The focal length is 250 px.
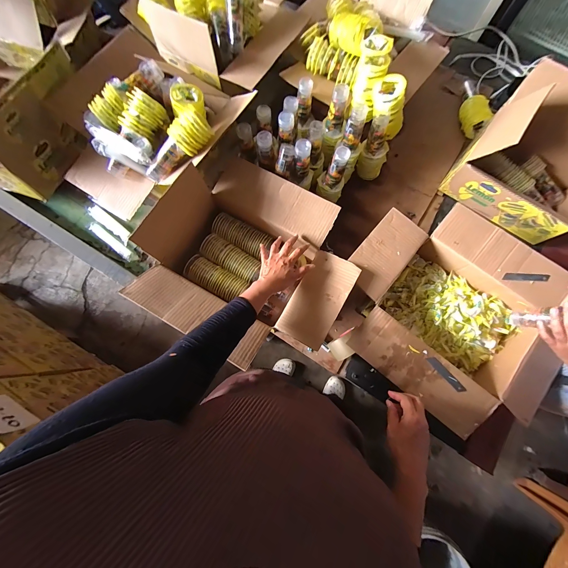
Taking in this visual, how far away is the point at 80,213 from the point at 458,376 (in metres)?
1.120

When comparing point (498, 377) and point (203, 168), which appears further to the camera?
point (203, 168)

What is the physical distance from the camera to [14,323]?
44.69 inches

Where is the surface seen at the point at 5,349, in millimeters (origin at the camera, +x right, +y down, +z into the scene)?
(-926, 218, 834)

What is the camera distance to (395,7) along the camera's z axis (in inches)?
31.54

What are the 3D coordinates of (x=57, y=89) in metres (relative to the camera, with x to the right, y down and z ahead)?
(-0.593, -0.509, 0.657)

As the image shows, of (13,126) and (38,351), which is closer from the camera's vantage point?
(13,126)

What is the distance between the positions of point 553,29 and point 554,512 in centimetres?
193.0

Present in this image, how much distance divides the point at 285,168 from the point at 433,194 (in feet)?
1.652

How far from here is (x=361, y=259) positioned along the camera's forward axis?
622mm

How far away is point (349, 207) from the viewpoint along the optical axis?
2.718 ft

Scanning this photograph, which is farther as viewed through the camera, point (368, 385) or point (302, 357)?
point (302, 357)

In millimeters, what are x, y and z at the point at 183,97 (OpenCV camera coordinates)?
(-242, -449, 606)

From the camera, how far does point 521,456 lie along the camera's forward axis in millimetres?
1263

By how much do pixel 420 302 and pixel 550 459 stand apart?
1.377 metres

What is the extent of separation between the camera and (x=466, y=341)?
654 mm

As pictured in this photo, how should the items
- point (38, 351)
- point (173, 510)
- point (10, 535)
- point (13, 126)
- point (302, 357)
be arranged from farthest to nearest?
1. point (302, 357)
2. point (38, 351)
3. point (13, 126)
4. point (173, 510)
5. point (10, 535)

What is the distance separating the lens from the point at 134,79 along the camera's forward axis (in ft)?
1.965

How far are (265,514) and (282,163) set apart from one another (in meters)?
0.700

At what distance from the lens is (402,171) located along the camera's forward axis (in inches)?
32.95

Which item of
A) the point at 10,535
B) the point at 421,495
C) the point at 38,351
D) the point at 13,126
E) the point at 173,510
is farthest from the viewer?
the point at 38,351

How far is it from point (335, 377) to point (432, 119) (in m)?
1.170

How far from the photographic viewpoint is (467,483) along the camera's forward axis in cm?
121.6
